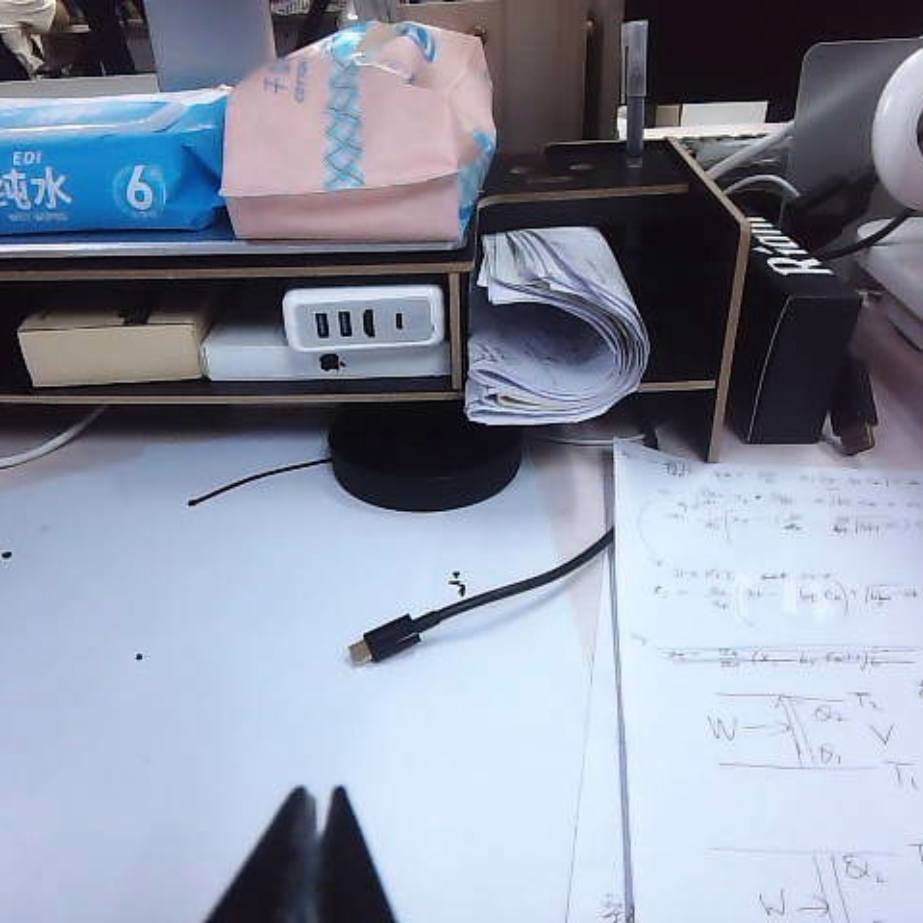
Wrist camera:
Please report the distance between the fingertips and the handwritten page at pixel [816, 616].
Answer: 29.3 centimetres
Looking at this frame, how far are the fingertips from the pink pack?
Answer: 33.6 centimetres
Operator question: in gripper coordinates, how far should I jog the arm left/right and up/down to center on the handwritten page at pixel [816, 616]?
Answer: 16.1 centimetres to the right and 14.5 centimetres down
